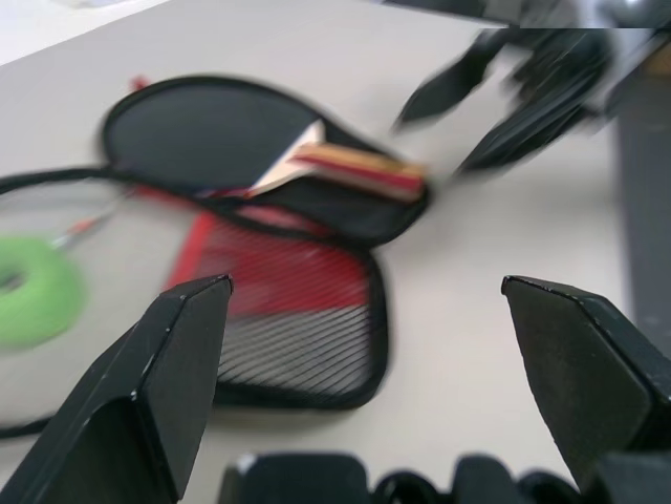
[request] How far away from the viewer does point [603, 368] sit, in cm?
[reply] 6.7 centimetres
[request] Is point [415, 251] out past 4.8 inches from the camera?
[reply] Yes
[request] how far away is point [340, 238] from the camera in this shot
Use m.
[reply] 0.262 metres
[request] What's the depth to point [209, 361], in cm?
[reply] 8.5 centimetres
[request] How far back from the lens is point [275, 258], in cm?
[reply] 24.9 centimetres
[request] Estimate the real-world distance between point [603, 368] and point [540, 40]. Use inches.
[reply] 8.5 inches
